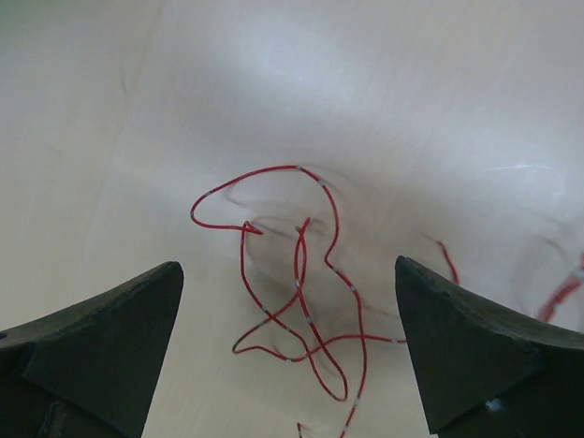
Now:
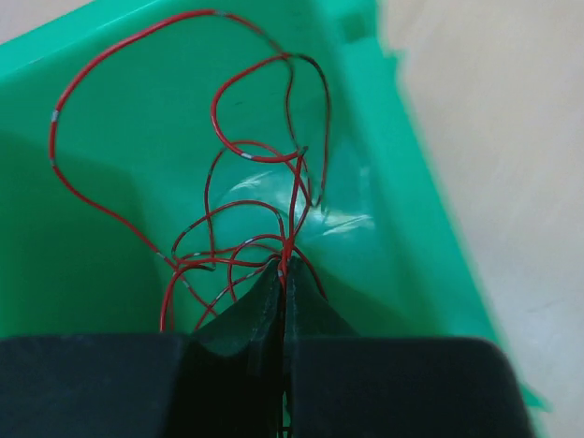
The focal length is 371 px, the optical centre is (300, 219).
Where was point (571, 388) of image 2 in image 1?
out of view
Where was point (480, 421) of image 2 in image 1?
on the gripper
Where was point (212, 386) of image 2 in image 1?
on the gripper
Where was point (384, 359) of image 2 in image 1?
on the gripper
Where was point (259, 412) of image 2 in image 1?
on the gripper
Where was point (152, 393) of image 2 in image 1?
on the gripper
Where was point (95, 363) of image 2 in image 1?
on the gripper
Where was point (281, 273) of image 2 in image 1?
on the gripper
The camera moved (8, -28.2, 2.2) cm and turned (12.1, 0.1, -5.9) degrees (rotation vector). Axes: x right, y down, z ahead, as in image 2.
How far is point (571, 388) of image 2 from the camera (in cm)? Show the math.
Same point in image 1: out of view, so can't triangulate
Depth by eye ≈ 12.9 cm
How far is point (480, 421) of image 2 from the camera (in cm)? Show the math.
Same point in image 1: it moves with the camera, so can't triangulate
Depth by eye ≈ 2.9 cm
